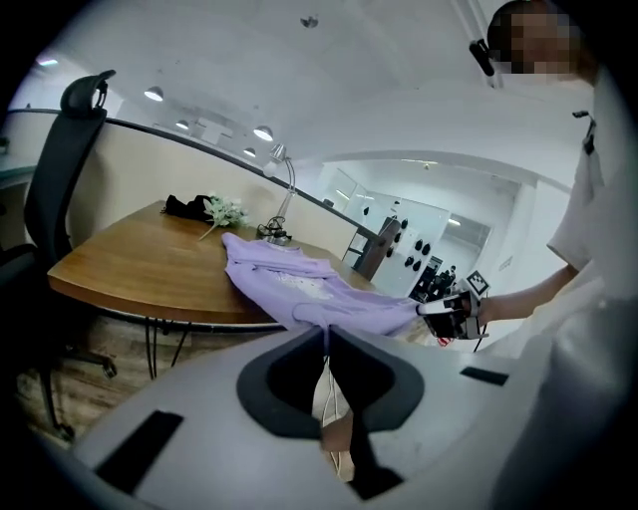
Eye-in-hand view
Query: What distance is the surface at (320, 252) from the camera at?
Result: approx. 912 millimetres
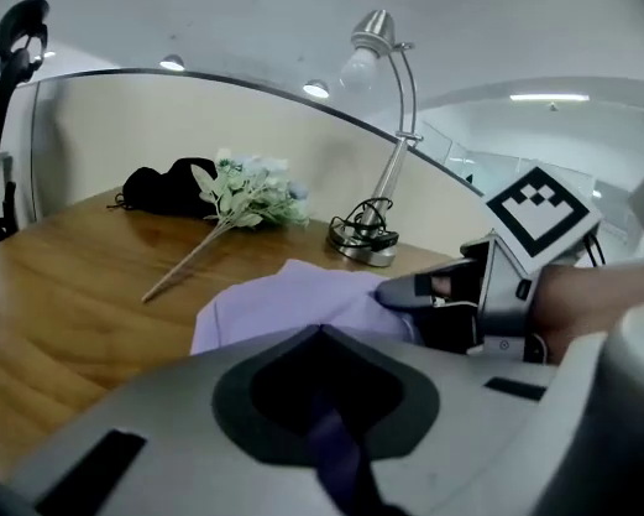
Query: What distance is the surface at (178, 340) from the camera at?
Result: approx. 110 millimetres
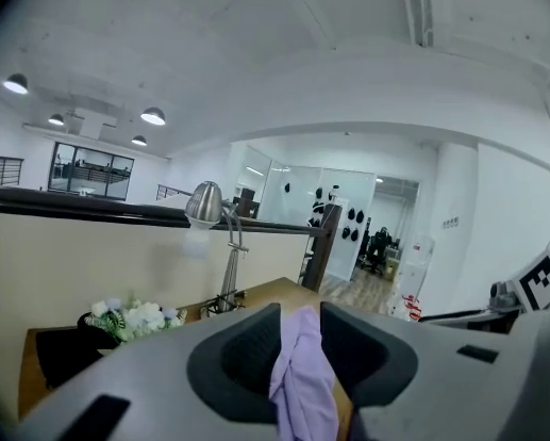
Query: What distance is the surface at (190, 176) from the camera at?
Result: approx. 4113 millimetres
